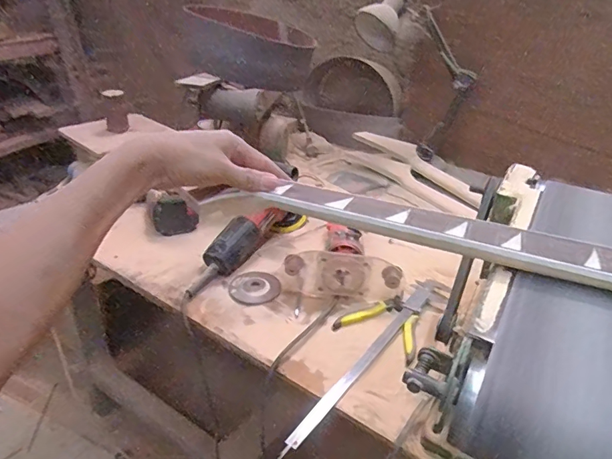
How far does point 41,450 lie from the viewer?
1293mm

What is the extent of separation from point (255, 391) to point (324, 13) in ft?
3.895

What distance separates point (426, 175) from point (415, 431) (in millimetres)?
822

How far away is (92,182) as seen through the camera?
378 mm

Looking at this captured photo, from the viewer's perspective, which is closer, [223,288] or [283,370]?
[283,370]

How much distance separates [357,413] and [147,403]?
3.317 ft

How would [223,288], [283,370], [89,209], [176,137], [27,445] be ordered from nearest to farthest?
1. [89,209]
2. [176,137]
3. [283,370]
4. [223,288]
5. [27,445]

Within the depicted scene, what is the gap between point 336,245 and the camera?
76.6 cm

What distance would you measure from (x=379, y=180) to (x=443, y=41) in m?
0.366

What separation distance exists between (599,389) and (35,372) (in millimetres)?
1553

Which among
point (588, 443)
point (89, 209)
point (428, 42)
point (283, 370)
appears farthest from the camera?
point (428, 42)

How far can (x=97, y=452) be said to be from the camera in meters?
1.267

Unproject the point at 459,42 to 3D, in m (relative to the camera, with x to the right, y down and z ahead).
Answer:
(0.366, -0.445, 1.053)

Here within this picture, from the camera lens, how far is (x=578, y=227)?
18.21 inches

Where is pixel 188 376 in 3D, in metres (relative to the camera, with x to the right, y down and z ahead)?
(-0.365, 0.457, 1.411)

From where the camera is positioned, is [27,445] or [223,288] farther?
[27,445]

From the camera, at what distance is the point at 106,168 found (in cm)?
38.4

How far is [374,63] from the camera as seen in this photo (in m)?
1.299

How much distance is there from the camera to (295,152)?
1.325m

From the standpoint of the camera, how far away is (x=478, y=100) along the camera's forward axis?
43.08 inches

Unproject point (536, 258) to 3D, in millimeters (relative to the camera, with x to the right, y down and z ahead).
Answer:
(196, 25, 372)

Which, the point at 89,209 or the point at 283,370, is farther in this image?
the point at 283,370

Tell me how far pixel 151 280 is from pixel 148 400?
0.760m
